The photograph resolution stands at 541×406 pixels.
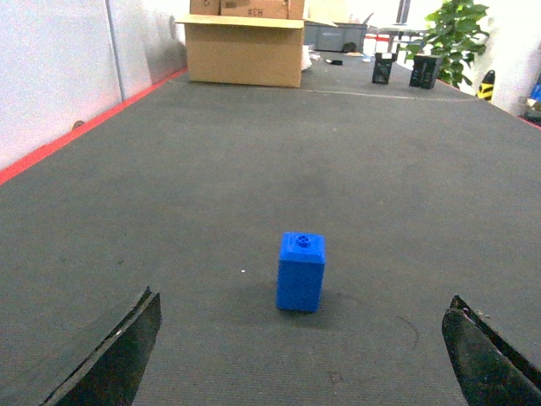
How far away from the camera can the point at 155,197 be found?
57.3 centimetres

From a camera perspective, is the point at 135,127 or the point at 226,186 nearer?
the point at 226,186

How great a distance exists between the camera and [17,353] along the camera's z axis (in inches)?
12.28

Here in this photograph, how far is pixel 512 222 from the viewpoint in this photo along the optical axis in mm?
548

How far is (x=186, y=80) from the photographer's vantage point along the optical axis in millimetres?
1461

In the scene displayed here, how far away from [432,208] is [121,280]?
48.3cm

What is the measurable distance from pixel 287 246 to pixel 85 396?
28.3 cm

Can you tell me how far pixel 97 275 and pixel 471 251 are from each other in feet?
1.58

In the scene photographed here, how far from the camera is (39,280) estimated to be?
0.39 metres

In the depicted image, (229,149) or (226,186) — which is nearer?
(226,186)

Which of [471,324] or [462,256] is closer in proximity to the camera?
[471,324]

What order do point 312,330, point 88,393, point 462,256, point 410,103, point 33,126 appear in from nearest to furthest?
point 88,393, point 312,330, point 462,256, point 33,126, point 410,103

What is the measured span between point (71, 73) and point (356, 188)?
2.429 feet

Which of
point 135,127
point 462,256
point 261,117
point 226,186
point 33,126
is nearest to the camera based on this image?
point 462,256

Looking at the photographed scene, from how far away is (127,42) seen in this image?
113.5cm

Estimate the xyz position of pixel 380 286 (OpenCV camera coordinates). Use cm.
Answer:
(12.9, 9.8, 40.3)

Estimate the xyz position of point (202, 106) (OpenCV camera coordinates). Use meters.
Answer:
(-0.213, -0.301, 1.099)

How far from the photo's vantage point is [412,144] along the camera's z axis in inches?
34.36

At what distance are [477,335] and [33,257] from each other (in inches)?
19.21

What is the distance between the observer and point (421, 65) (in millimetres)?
1528

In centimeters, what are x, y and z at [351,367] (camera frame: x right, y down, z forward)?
(7.3, 14.9, 30.8)

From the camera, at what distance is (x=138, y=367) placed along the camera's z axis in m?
0.09

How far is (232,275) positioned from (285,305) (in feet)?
0.27
